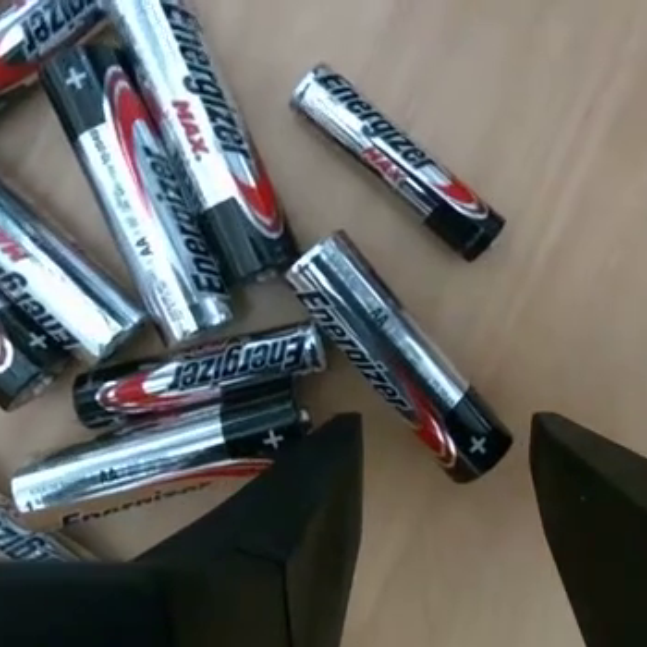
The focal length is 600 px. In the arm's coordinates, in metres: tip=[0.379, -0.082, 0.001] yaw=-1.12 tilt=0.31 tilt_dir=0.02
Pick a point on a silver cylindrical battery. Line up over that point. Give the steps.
Silver cylindrical battery: at (370, 326)
Where the gripper would land: (448, 443)
Gap right in the image: about -0.015 m
Gap up in the image: about 0.022 m
Image right, in the arm's axes = (cos(yaw), sin(yaw)) = (cos(-1.12), sin(-1.12)) = (0.436, -0.900)
Image up, in the arm's axes = (-sin(yaw), cos(yaw)) = (0.900, 0.436)
Move = gap right * image right + gap up * image up = -0.015 * (0.436, -0.900) + 0.022 * (0.900, 0.436) = (0.013, 0.023) m
Target = tip + move = (0.379, -0.082) + (0.013, 0.023) = (0.392, -0.059) m
Length of the move = sqrt(0.013^2 + 0.023^2) = 0.026 m
Already lined up (within 0.02 m)? 0.026 >= 0.02, so no
